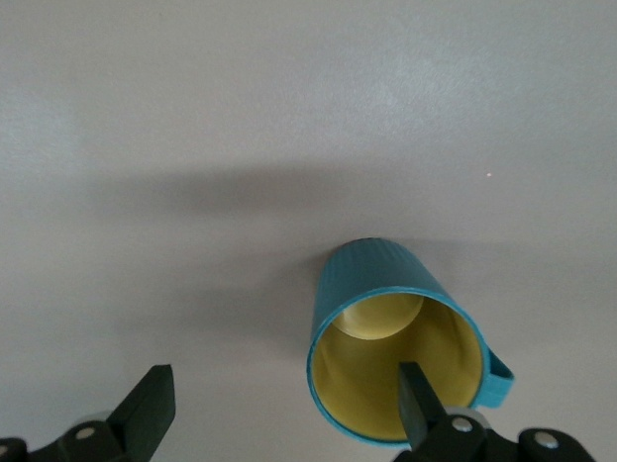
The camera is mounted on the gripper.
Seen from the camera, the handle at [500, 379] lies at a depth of 7.2 inches.
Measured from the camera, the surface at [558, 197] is 9.5 inches away.
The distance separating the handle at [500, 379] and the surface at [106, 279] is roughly 9.9 inches.
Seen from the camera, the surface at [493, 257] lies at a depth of 9.9 inches.
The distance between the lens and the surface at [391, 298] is 10.1 inches.
